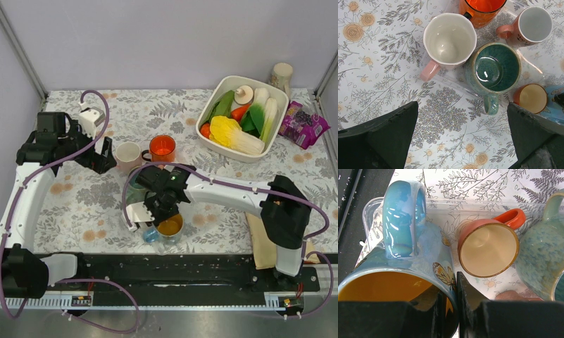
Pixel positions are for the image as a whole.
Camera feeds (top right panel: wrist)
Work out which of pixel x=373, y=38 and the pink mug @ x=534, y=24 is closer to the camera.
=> The pink mug @ x=534, y=24
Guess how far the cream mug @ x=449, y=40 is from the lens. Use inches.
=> 12.8 in
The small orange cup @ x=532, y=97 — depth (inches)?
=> 11.9 in
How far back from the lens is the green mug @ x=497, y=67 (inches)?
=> 13.3 in
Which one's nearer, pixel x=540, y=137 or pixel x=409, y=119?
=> Pixel x=540, y=137
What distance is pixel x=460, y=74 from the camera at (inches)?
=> 13.8 in
